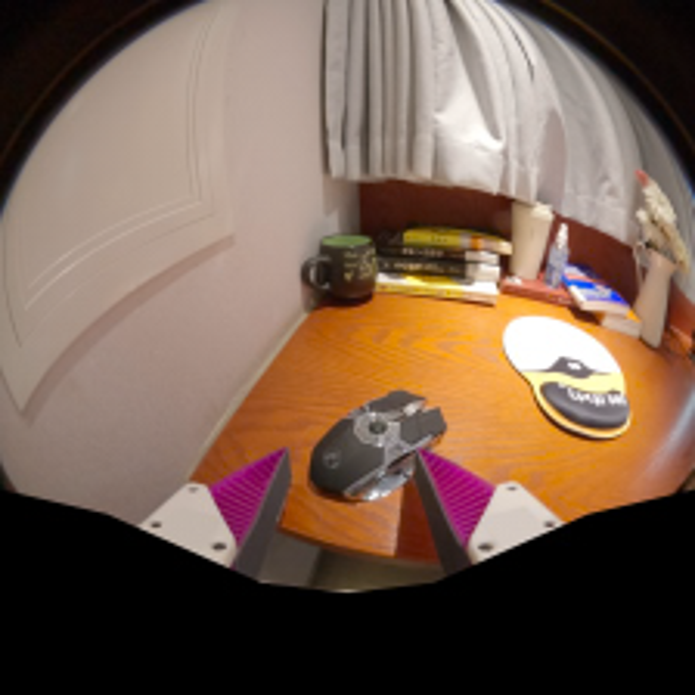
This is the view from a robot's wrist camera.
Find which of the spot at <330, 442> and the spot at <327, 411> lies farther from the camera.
the spot at <327, 411>
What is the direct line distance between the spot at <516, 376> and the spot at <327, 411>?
around 8.8 in
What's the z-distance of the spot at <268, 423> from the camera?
around 9.8 in
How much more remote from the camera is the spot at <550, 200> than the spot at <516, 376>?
around 3.8 in
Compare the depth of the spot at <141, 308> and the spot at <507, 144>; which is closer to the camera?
the spot at <141, 308>
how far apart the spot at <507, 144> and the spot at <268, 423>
around 20.2 in
